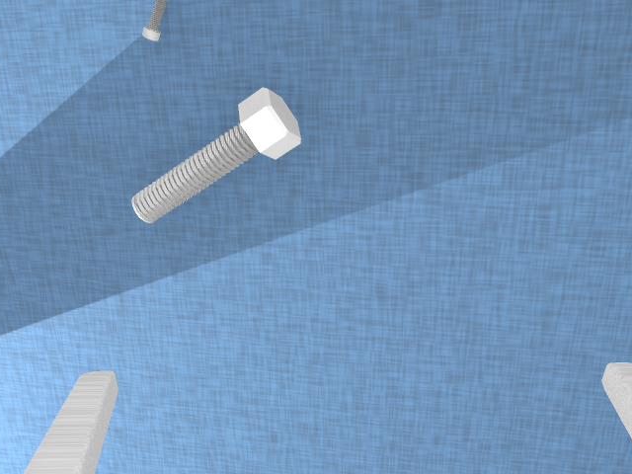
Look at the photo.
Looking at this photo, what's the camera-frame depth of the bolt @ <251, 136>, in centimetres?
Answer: roughly 33.3 cm
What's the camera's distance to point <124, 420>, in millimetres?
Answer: roughly 454 mm
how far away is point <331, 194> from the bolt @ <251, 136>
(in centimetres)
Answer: roughly 6.3 cm
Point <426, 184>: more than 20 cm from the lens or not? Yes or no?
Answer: yes
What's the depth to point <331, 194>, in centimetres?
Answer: roughly 37.0 cm
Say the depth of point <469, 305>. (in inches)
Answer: roughly 15.0 in
